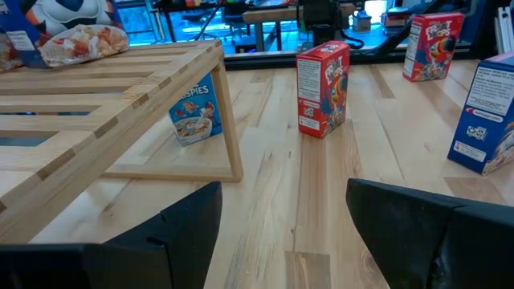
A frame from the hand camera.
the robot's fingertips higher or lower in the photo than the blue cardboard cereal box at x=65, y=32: Lower.
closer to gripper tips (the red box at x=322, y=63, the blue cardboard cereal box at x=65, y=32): The blue cardboard cereal box.
